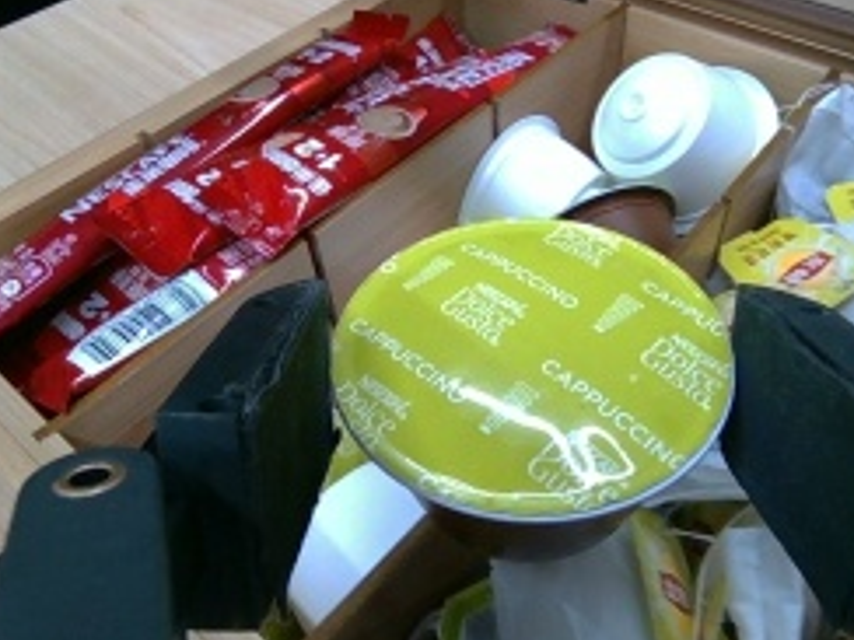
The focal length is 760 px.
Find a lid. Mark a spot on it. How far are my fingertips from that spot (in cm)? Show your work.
Where the fingertips would meet: pixel (527, 358), depth ≈ 11.2 cm
Lid: pixel (533, 428), depth ≈ 7.9 cm
Ahead = object depth - fingertip depth = 7.9 - 11.2 = -3.3 cm
Right of the fingertips ≈ -0.2 cm
Down from the fingertips ≈ 0.5 cm
Straight-line distance = √(ahead² + right² + down²) = √((-3.3)² + (-0.2)² + 0.5²) = 3.3 cm
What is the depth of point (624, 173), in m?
0.214
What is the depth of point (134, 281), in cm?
19.8
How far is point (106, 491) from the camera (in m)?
0.062
